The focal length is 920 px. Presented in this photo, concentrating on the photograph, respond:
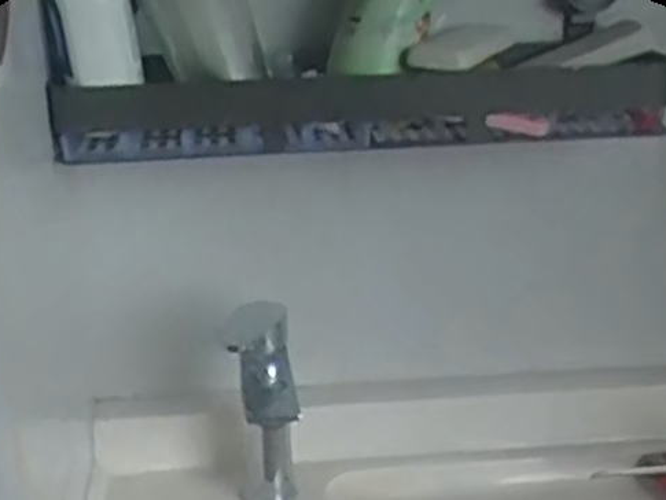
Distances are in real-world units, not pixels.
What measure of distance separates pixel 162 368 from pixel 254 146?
0.870ft

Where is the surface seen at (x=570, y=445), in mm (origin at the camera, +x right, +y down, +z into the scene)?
(257, 212, 1003)

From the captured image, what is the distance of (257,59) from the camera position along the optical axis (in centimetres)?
73.0

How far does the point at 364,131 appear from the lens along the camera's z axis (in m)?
0.74

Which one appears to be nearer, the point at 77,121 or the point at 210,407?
the point at 77,121

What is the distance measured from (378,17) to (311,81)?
0.07 m

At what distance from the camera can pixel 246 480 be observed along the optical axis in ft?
2.72

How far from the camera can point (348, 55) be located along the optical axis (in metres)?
0.72

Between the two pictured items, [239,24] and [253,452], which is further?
[253,452]

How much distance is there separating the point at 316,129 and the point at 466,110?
0.12 m

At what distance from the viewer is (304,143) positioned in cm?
73.3

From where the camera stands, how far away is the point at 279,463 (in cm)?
82.3

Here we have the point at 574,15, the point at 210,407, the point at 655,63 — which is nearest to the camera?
the point at 655,63

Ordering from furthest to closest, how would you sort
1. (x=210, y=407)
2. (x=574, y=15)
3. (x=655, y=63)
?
(x=210, y=407) → (x=574, y=15) → (x=655, y=63)

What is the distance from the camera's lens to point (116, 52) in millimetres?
670

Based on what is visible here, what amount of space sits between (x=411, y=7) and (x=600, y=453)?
51.8 cm

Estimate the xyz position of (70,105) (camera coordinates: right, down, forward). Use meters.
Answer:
(-0.201, -0.111, 0.702)

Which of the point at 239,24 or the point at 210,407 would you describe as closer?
the point at 239,24

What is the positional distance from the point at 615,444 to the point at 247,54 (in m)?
0.56

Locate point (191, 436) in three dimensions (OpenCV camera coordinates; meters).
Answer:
(-0.133, 0.176, 0.866)

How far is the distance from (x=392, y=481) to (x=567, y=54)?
474mm

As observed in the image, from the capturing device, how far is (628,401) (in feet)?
3.16

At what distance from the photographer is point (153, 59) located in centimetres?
72.6
